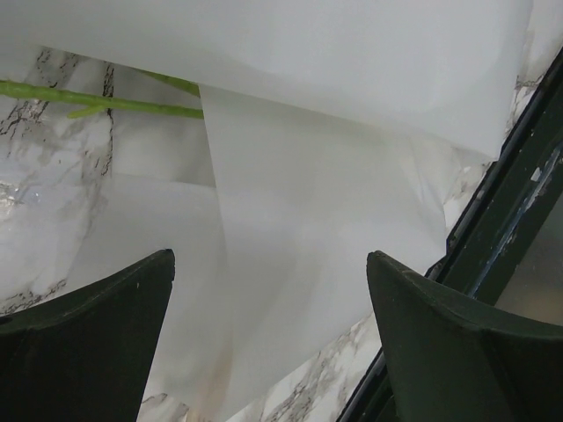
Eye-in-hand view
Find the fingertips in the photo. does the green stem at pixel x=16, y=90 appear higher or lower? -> higher
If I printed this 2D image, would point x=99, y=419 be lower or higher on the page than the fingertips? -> lower
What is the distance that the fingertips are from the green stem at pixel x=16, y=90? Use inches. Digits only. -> 5.1
